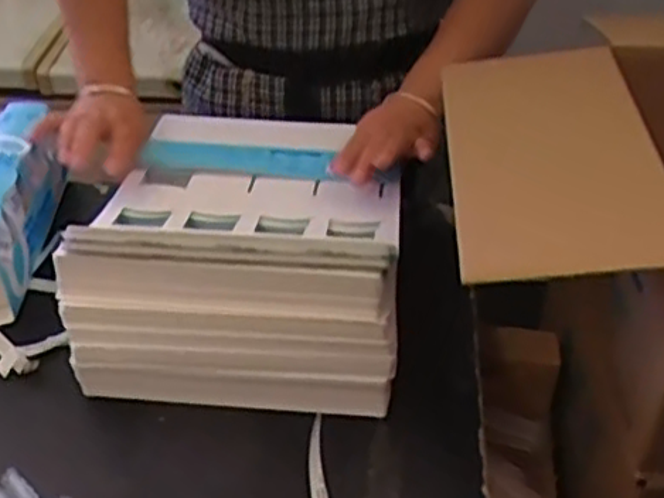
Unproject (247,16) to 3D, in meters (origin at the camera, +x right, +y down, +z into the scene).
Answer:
(-0.090, -0.247, 0.863)

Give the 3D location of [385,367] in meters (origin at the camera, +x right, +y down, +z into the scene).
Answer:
(0.043, 0.095, 0.652)

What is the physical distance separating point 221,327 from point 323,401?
108 mm

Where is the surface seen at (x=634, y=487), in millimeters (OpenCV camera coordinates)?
(243, 191, 651)

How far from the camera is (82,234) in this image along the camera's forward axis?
64.6 centimetres

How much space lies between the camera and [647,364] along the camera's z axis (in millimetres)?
631

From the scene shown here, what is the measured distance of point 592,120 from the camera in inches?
31.66

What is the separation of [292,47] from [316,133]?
10.1 centimetres

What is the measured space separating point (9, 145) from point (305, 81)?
31.4 centimetres

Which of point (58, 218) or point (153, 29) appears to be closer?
point (58, 218)

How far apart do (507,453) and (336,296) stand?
29.9 centimetres

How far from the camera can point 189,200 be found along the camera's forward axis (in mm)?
764

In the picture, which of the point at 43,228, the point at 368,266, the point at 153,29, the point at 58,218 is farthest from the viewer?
the point at 153,29

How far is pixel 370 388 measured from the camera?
666 millimetres

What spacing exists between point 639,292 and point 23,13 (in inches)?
45.17

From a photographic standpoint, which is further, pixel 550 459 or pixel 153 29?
pixel 153 29

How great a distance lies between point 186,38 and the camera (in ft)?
3.903

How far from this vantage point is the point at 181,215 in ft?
2.495

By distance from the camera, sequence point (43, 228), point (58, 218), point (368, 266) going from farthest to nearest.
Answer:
point (58, 218) > point (43, 228) > point (368, 266)

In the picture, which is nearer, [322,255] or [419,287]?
[322,255]

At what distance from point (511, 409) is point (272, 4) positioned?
48.2 cm

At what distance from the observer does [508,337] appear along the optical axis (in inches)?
31.99

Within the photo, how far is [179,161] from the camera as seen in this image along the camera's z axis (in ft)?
2.681
